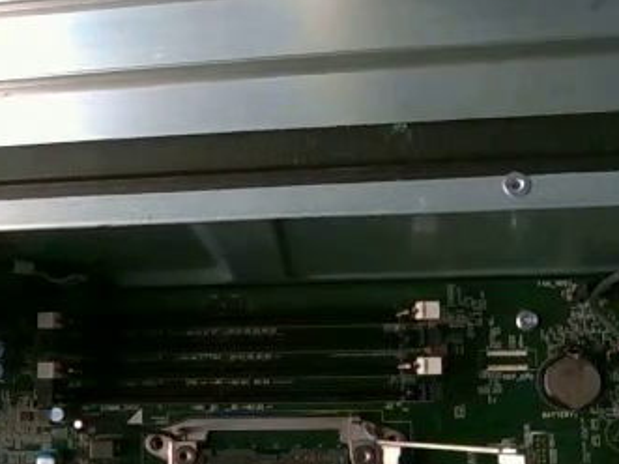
The real-world distance between the surface at (98, 118) and the surface at (492, 30) is approximately 177 millimetres.
The real-world distance between the surface at (101, 158) and the surface at (406, 212) is approximately 64 millimetres.
The real-world distance between the surface at (590, 29) and the surface at (485, 70) is approximately 45 millimetres.
